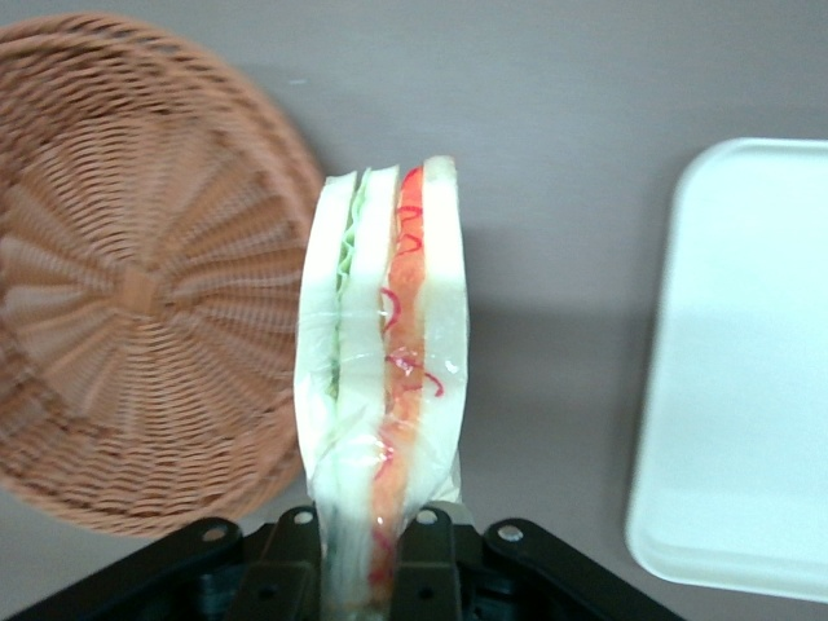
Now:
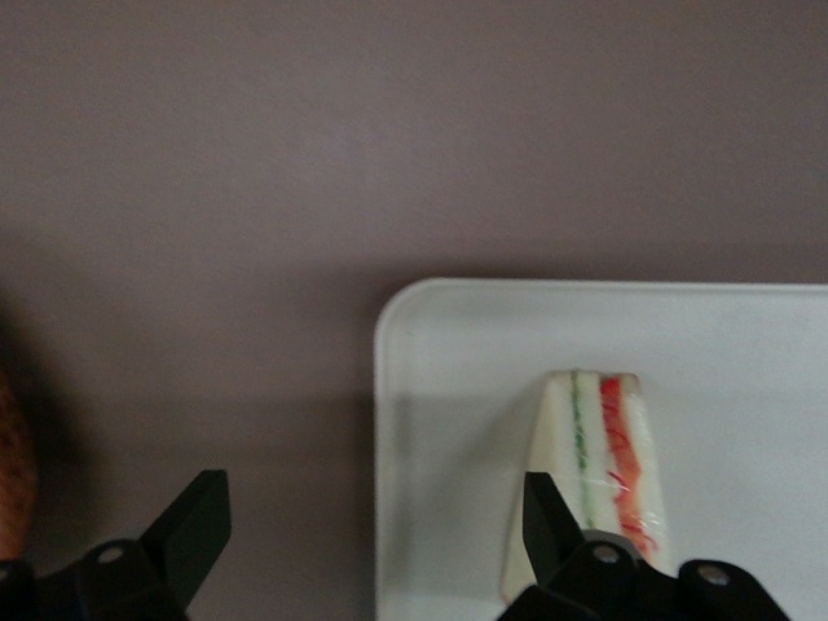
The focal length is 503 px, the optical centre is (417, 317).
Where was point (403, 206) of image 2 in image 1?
[712, 74]
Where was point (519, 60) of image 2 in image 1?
out of view
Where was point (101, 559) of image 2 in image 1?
on the gripper
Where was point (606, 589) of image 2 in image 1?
on the gripper
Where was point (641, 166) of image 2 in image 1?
out of view
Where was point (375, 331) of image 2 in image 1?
[667, 198]
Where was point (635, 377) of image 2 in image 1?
out of view
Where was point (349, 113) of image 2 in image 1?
out of view
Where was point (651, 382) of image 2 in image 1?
out of view
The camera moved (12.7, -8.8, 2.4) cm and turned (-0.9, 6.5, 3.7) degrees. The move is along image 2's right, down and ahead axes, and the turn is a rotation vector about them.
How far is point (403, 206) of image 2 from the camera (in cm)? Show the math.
Match in image 1: (712, 74)
Lens distortion: small
With the camera's turn undone = (712, 74) rotated by (0.9, -6.5, -3.7) degrees = (626, 62)
Parallax in x = 626 − 403 = 223 px
Pixels from centre = 626 − 417 = 209 px
Depth = (focal length × move right − pixels from centre × move ahead) / parallax = (503 × 12.7 − 209 × 2.4) / 223 = (6388.1 − 501.6) / 223 = 5886.5 / 223 = 26.4 cm
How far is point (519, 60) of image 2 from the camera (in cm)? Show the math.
Match in image 1: out of view, so can't triangulate
Estimated depth ≈ 24.7 cm
